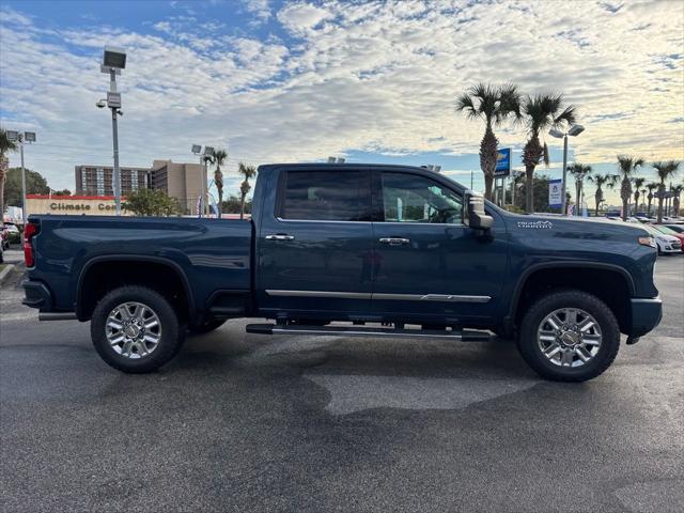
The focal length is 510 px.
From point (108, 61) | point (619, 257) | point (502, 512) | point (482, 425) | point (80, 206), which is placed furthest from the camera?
point (80, 206)

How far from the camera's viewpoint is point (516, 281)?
4801 mm

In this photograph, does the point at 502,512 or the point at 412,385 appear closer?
the point at 502,512

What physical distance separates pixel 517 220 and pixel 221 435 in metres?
3.22

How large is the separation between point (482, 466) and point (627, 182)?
5489 cm

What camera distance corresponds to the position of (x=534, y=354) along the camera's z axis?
4855 mm

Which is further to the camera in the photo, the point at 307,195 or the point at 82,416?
the point at 307,195

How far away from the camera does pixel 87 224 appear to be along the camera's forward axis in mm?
5000

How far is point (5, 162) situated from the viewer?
38469 millimetres

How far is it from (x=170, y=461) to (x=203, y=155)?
26.7 m

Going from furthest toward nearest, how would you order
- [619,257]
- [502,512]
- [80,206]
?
1. [80,206]
2. [619,257]
3. [502,512]

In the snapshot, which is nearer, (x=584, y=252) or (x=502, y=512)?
(x=502, y=512)

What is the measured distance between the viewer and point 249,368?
5352 millimetres

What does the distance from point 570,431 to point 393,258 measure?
2037 millimetres

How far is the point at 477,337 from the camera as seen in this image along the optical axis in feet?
15.7

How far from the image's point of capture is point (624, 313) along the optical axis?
495 cm

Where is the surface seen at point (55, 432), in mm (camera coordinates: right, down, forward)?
(-2111, 1293, 3773)

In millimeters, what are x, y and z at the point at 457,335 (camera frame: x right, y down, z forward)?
(1095, 742, 4844)

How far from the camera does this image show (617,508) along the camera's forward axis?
2.84m

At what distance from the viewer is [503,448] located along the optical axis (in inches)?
140

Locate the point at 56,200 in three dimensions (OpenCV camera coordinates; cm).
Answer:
(-3612, -709, 6481)

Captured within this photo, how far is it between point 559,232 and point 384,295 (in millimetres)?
1731

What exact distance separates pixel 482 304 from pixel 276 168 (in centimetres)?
244
